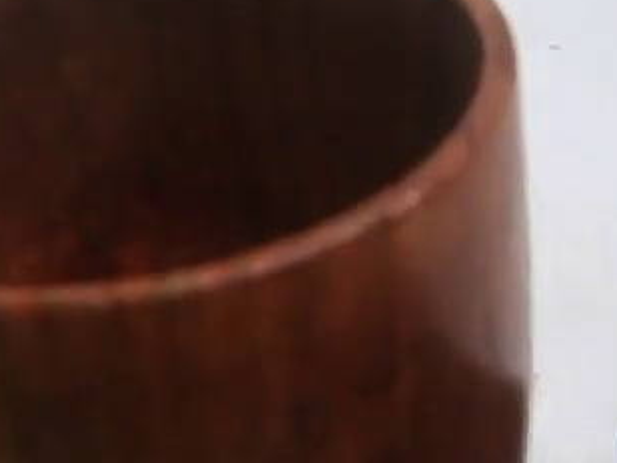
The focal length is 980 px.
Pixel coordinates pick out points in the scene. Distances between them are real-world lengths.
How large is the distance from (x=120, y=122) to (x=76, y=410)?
6.4 cm

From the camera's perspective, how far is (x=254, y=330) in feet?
0.21

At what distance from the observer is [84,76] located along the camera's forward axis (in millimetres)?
116

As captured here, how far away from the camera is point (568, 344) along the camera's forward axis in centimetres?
17.1

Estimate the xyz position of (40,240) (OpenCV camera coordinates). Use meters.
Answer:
(-0.034, 0.001, 0.122)

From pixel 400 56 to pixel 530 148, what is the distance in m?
0.12

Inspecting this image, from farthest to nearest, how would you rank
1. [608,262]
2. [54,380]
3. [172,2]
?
[608,262]
[172,2]
[54,380]

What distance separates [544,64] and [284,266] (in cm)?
19.7

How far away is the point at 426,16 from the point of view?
3.84 inches

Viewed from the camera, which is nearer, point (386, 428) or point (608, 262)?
point (386, 428)

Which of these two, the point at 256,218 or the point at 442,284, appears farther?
the point at 256,218

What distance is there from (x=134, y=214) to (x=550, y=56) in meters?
0.15

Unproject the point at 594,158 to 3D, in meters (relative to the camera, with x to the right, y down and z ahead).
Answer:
(0.059, -0.015, 0.215)

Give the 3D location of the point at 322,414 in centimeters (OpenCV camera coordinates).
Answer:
(0.1, 1.3, 7.0)

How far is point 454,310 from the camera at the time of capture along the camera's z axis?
76mm

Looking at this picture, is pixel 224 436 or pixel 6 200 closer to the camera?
pixel 224 436

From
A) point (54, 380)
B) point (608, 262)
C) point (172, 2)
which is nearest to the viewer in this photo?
point (54, 380)

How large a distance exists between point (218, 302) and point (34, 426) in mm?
15

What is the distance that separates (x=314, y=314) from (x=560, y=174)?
0.502 feet

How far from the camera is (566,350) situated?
169mm

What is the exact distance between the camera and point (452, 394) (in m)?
0.08

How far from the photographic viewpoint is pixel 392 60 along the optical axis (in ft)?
0.34

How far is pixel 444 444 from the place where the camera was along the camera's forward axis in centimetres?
8.0
